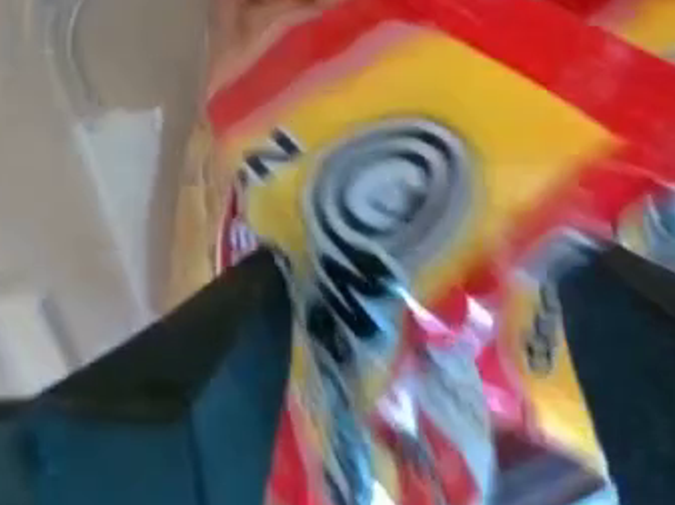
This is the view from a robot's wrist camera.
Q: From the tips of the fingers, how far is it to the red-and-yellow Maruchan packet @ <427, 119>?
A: About 29 mm.
